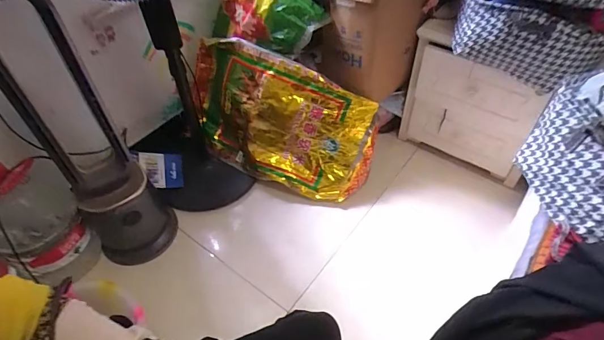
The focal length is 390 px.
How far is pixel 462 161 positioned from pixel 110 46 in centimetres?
129.9

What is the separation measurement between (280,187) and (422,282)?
1.920 ft

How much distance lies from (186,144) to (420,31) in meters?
0.938

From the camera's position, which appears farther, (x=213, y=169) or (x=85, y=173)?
(x=213, y=169)

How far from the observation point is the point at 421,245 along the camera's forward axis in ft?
4.459

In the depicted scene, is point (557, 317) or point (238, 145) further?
point (238, 145)

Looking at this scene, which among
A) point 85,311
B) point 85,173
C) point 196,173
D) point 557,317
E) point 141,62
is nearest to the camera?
point 85,311

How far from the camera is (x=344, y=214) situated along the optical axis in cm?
137.7

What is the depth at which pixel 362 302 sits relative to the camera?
127.1 cm

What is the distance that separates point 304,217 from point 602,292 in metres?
0.965

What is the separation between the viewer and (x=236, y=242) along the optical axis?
136.0 centimetres

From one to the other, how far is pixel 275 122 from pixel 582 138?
0.928m

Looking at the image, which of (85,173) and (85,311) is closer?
(85,311)

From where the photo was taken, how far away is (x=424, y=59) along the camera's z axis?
1.258 m

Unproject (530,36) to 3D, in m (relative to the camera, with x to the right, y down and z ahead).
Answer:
(0.551, -0.321, 0.945)

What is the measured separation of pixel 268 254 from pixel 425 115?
0.745 m

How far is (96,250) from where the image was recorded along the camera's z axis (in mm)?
1294

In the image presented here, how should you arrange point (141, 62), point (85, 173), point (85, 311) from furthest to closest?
point (141, 62) > point (85, 173) > point (85, 311)

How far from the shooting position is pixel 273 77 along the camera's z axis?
1.342m

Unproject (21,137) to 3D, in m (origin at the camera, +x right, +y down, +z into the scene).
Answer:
(-0.718, -0.083, 1.005)

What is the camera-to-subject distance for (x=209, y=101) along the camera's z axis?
1551mm

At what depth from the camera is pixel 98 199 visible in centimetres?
106.0

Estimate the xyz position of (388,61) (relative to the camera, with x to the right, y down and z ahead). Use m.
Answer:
(0.329, -0.411, 1.483)
